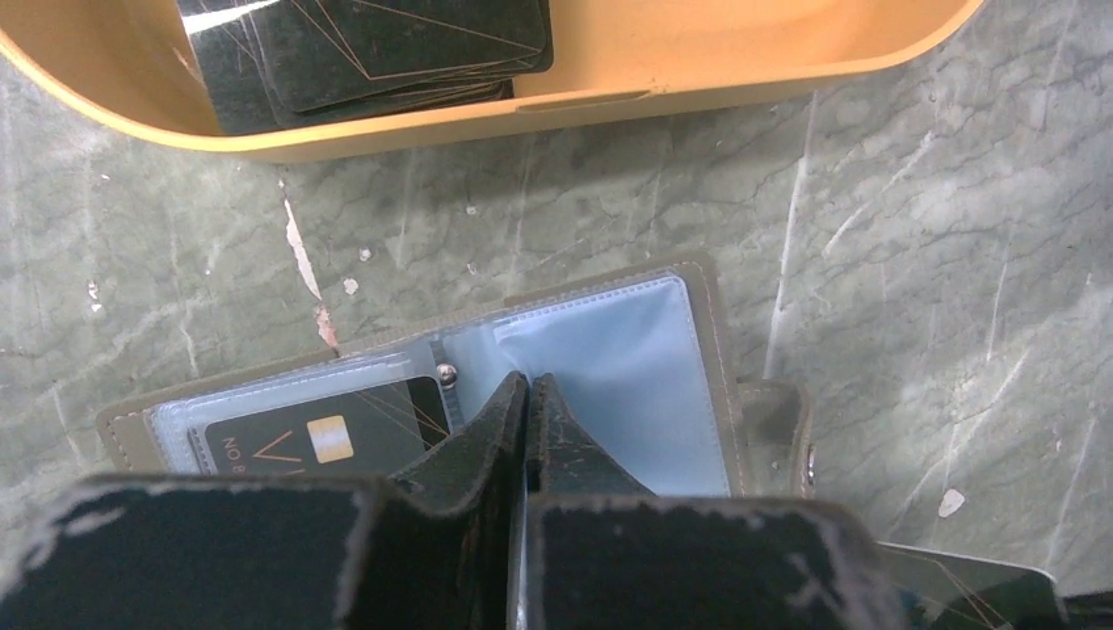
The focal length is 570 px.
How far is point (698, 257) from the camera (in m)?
0.157
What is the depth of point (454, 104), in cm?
11.7
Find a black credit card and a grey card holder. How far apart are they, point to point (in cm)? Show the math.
Black credit card: pixel (361, 432), depth ≈ 14.0 cm
Grey card holder: pixel (620, 331), depth ≈ 14.2 cm
Gap in the image plane ≈ 6.9 cm
Depth gap = 14.2 − 14.0 = 0.2 cm
Straight-line distance = √(gap in the image plane² + depth gap²) = √(6.9² + 0.2²) = 6.9 cm
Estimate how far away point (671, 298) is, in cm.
14.3
